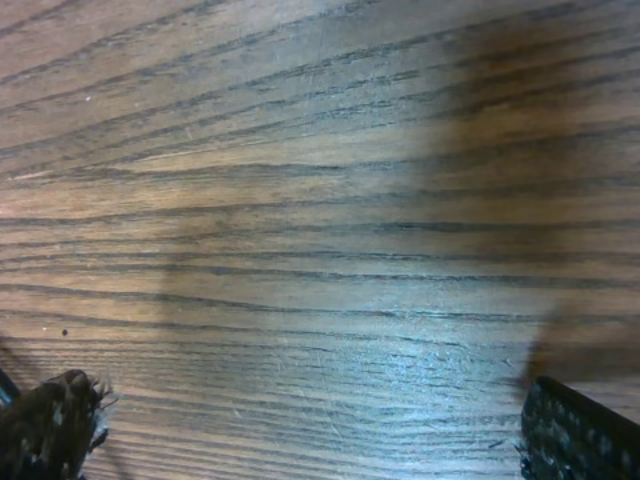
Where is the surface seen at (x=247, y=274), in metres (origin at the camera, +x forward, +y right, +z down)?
(0.108, -0.018, 0.008)

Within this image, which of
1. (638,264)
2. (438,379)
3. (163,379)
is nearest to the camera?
(638,264)

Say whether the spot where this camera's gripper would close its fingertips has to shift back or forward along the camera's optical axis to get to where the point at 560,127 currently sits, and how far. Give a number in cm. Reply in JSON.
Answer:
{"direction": "back", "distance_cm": 1.7}

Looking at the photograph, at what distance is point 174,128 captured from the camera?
0.320 ft

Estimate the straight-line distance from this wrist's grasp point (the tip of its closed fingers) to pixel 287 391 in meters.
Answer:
0.028

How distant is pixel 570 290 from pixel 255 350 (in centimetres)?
7.7

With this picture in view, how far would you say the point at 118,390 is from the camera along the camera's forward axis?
0.456 feet

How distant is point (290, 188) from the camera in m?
0.096

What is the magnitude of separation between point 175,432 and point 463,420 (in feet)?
0.298

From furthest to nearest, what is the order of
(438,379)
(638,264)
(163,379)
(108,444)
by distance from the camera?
(108,444)
(163,379)
(438,379)
(638,264)

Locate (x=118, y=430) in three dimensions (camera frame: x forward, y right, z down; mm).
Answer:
(148, -70, 66)

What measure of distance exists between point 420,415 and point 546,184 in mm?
66

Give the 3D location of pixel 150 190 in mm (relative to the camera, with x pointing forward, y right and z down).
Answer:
(106, -42, -12)

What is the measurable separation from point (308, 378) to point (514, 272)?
0.059m

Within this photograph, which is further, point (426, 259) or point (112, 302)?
point (112, 302)

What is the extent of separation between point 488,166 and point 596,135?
19mm

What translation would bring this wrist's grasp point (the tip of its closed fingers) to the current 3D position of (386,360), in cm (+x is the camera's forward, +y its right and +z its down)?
(1.3, 1.7, -0.4)

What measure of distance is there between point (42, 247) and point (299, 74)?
9.1 cm

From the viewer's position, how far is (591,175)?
0.080 meters

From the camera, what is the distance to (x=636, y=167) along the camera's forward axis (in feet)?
0.255

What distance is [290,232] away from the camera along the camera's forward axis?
101mm

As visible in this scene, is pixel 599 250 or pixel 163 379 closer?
pixel 599 250

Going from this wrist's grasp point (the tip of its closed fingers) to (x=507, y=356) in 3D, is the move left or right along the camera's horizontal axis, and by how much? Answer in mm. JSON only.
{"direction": "right", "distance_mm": 44}

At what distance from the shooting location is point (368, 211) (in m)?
0.094

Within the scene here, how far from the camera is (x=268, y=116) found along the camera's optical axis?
9.1 cm

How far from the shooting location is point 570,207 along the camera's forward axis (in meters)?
0.083

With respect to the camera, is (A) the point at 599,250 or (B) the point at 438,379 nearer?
(A) the point at 599,250
